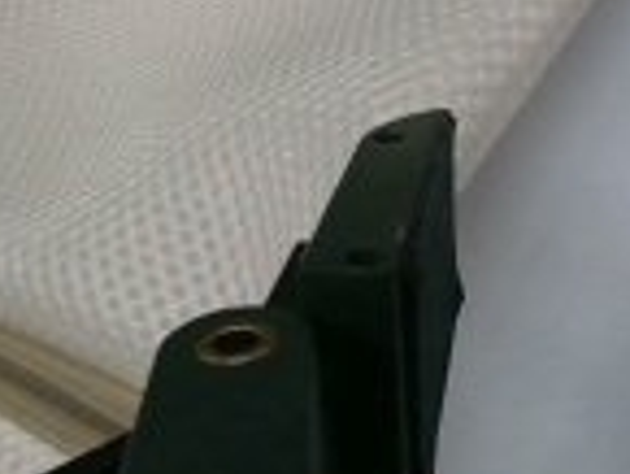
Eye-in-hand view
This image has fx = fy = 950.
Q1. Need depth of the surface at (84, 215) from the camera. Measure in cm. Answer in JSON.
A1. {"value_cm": 20.2}

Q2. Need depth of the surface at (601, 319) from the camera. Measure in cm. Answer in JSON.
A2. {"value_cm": 17.8}

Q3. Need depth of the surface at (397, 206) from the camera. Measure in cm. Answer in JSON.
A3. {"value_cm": 8.6}

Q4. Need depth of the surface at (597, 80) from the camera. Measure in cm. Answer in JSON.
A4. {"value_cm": 20.7}

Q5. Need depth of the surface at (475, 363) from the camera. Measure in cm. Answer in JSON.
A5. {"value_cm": 18.2}

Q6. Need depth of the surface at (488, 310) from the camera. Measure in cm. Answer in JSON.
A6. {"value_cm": 18.7}

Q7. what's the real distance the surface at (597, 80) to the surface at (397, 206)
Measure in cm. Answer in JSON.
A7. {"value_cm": 13.8}

